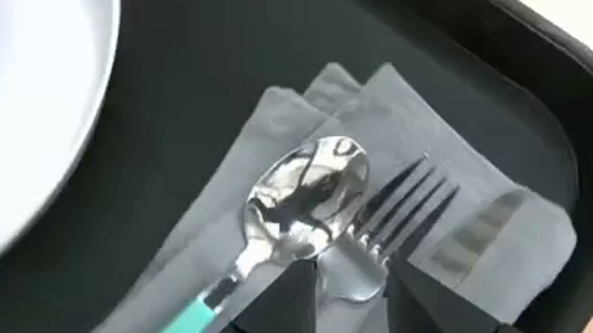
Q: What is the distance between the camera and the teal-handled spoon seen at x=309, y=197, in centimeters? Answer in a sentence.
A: The distance from the camera to the teal-handled spoon seen at x=309, y=197 is 21.3 cm.
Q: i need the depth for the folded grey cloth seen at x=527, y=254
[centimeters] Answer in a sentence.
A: The distance from the camera to the folded grey cloth seen at x=527, y=254 is 20.1 cm.
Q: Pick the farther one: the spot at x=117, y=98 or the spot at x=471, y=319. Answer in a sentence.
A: Of the spot at x=117, y=98 and the spot at x=471, y=319, the one sitting further away is the spot at x=117, y=98.
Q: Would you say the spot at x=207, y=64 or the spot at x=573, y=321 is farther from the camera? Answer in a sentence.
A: Comparing how far the spot at x=207, y=64 and the spot at x=573, y=321 are from the camera, the farther is the spot at x=207, y=64.
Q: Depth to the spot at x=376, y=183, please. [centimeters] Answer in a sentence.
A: From the lens, the spot at x=376, y=183 is about 21.5 cm away.
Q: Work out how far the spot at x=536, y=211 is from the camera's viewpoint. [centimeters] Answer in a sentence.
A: The camera sees the spot at x=536, y=211 at a depth of 20.6 cm.
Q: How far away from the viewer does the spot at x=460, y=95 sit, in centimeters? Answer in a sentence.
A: Looking through the camera, the spot at x=460, y=95 is about 25.2 cm away.
